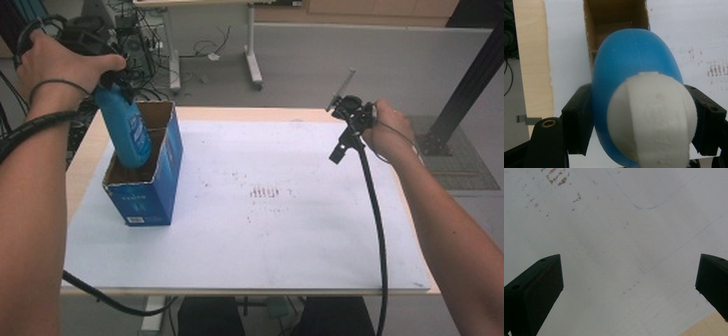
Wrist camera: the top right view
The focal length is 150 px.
[request] Which one is more distant from the lens: the white cap @ (655, 118) or the point at (685, 75)? Use a full sentence.
[reply] Of the white cap @ (655, 118) and the point at (685, 75), the camera is farther from the point at (685, 75).
[request] Which one is more distant from the lens: the point at (573, 32) or the point at (582, 145)? Use a full sentence.
[reply] Of the point at (573, 32) and the point at (582, 145), the camera is farther from the point at (573, 32).
[request] Which one is more distant from the lens: the point at (725, 26) or the point at (537, 136)? Use a full sentence.
[reply] Of the point at (725, 26) and the point at (537, 136), the camera is farther from the point at (725, 26).
